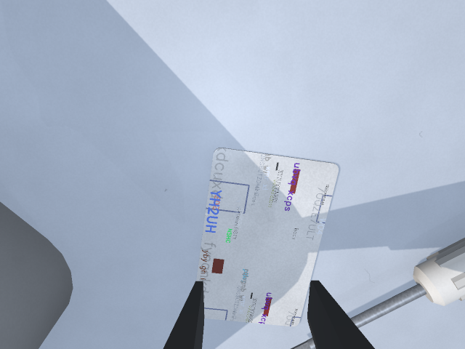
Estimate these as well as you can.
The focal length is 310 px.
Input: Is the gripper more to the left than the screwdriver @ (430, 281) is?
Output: Yes.
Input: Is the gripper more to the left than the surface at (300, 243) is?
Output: Yes.
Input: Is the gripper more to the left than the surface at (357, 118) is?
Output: Yes.
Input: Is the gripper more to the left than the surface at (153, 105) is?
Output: No.
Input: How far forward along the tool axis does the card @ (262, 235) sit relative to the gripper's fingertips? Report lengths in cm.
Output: 3.5 cm.
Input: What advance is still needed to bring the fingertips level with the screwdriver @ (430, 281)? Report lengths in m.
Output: 0.022 m.
